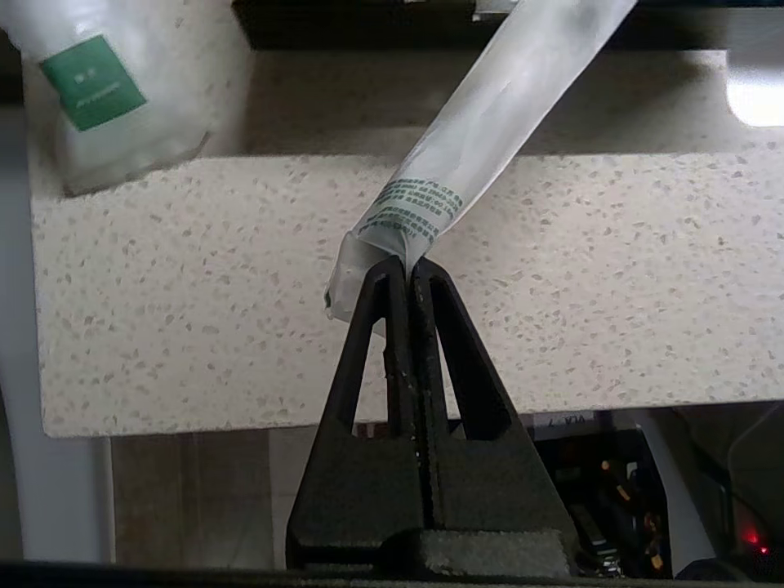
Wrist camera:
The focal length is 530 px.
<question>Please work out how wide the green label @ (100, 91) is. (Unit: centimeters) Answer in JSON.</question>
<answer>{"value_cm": 2.7}</answer>
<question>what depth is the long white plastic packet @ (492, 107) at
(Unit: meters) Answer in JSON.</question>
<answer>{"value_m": 0.141}</answer>
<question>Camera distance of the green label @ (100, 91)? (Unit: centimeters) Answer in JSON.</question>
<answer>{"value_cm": 20.2}</answer>
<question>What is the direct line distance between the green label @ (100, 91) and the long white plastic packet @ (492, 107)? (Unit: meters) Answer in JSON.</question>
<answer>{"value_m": 0.151}</answer>
